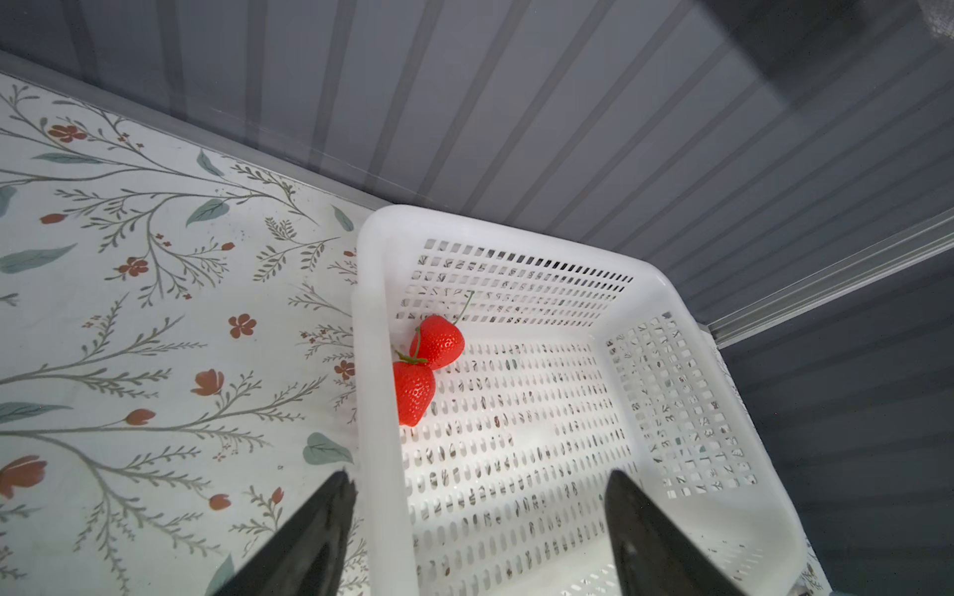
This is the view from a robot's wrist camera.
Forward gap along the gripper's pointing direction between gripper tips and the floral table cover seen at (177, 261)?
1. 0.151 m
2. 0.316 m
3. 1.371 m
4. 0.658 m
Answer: 1.
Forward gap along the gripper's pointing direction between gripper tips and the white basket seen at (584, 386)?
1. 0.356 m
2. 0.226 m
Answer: 2.
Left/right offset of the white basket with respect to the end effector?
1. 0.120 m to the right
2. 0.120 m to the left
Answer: 1.
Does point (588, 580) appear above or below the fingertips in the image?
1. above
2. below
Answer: 2.
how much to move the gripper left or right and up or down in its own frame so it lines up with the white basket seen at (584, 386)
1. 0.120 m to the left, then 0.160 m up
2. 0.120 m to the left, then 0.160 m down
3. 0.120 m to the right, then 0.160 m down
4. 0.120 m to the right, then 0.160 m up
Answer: 3.
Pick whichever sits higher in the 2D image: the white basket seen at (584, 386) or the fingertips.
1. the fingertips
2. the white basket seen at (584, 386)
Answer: 2.
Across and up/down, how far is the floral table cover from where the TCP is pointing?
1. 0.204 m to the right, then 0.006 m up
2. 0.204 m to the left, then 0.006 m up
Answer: 2.
